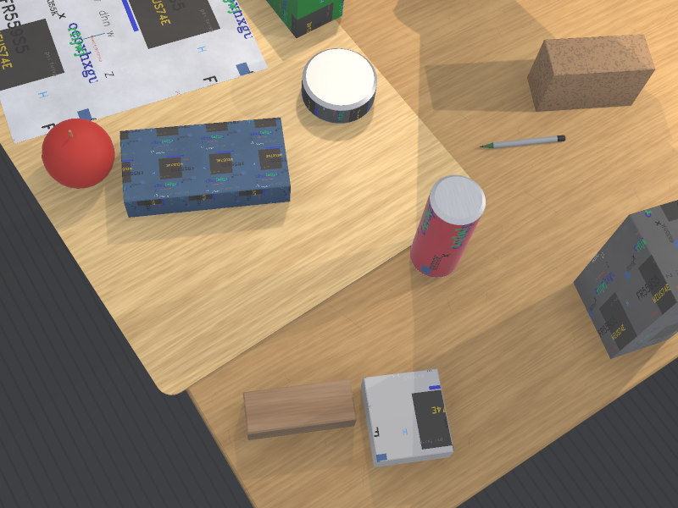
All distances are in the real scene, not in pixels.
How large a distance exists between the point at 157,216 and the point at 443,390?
1.156ft

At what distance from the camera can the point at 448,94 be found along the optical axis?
102.4 cm

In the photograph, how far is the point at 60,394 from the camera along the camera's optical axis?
64.61 inches

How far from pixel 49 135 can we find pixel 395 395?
17.26 inches

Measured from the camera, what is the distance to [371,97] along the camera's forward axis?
97.5cm

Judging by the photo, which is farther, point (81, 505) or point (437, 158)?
point (81, 505)

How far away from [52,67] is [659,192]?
2.325ft

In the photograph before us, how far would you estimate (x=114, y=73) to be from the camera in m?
0.998

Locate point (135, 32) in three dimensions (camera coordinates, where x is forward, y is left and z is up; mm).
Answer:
(1024, 240, 261)

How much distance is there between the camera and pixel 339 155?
975 millimetres

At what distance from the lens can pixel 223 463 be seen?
63.37 inches

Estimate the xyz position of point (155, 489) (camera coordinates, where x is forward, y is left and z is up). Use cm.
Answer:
(158.1, 33.4, -43.0)

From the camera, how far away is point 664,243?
2.549ft

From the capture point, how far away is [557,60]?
964mm

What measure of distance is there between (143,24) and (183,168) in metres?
0.227

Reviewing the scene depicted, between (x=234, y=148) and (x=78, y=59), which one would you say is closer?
(x=234, y=148)
